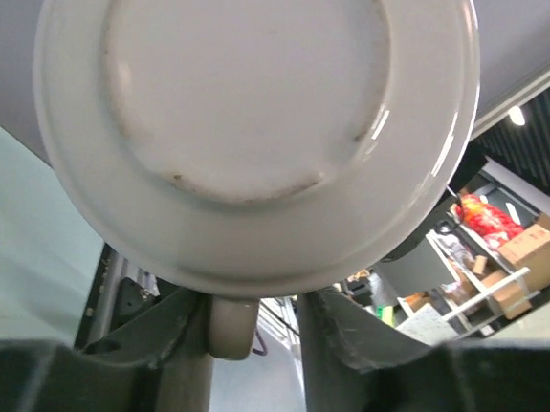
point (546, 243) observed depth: 351 cm
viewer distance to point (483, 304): 353 cm
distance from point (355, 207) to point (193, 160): 4 cm
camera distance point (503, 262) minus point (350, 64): 349 cm
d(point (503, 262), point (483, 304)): 41 cm
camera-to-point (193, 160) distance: 8 cm
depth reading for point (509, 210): 389 cm
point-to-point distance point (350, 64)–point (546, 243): 413 cm
